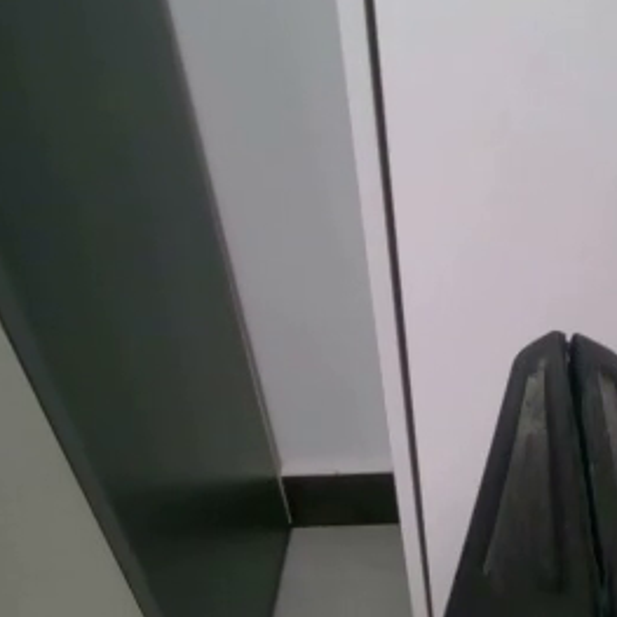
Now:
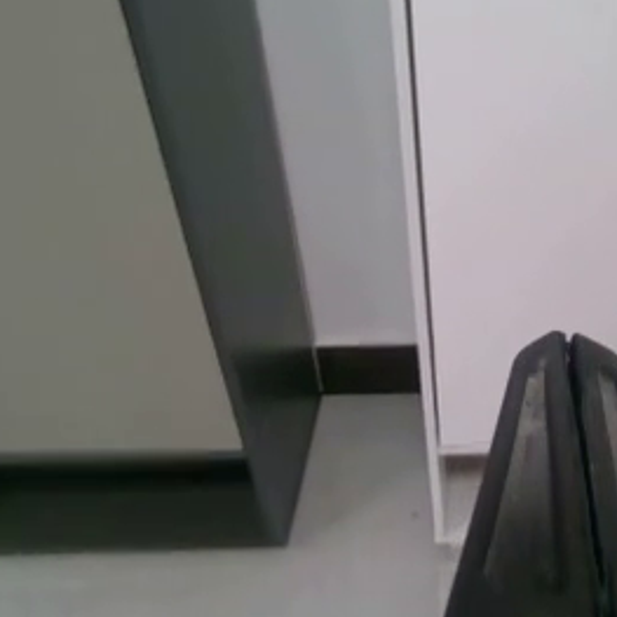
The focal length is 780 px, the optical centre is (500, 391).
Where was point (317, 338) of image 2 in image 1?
[283, 466]
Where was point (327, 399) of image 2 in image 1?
[299, 533]
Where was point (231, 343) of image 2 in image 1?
[147, 562]
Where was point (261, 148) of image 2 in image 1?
[196, 266]
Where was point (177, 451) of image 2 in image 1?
out of view
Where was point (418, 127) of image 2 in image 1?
[403, 307]
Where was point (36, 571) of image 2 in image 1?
out of view
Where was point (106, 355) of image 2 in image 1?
out of view
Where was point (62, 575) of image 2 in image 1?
out of view
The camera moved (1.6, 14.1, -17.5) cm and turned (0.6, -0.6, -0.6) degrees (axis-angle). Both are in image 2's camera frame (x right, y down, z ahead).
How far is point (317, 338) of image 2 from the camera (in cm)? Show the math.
Same point in image 1: (283, 466)
Lens distortion: small
Without the rotation = (283, 466) rotated by (-0.6, 0.6, 0.6) degrees = (291, 472)
Parallax in y = 472 - 338 = 134 px
Pixels from centre = 472 - 391 = 81 px
Depth = (focal length · move down - pixels from centre · move ahead) / parallax = (780 · 14.1 - 81 · (-17.5)) / 134 = (10998 - (-1417.5)) / 134 = 12415.5 / 134 = 92.7 cm
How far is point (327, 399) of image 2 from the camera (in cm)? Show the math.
Same point in image 1: (299, 533)
Lens distortion: small
Without the rotation = (299, 533) rotated by (-0.6, 0.6, 0.6) degrees = (306, 539)
Parallax in y = 539 - 399 = 140 px
Pixels from centre = 539 - 391 = 148 px
Depth = (focal length · move down - pixels from centre · move ahead) / parallax = (780 · 14.1 - 148 · (-17.5)) / 140 = (10998 - (-2590)) / 140 = 13588 / 140 = 97.1 cm
